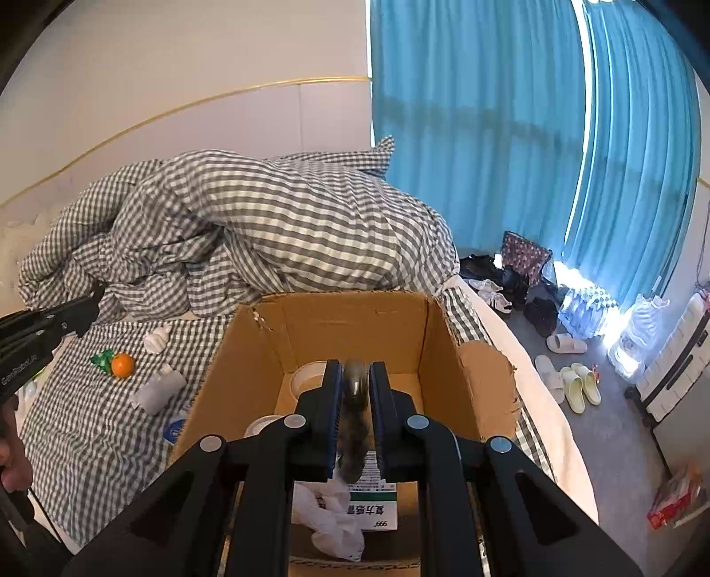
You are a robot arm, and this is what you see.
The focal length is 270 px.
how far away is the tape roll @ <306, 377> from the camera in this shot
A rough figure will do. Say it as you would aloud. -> three hundred ninety-five millimetres
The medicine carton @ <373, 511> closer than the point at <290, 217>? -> yes
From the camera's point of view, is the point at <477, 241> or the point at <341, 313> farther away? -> the point at <477, 241>
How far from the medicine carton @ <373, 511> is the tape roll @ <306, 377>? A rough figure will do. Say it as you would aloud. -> two hundred forty-four millimetres
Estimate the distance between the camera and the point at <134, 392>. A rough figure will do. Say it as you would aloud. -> three hundred seventy-five millimetres
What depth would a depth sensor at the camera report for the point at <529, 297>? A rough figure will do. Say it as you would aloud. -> one thousand four hundred sixty-seven millimetres
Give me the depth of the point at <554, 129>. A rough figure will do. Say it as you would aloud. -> one thousand one hundred sixty-eight millimetres
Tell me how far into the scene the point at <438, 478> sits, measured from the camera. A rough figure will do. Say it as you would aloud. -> fifty-two millimetres
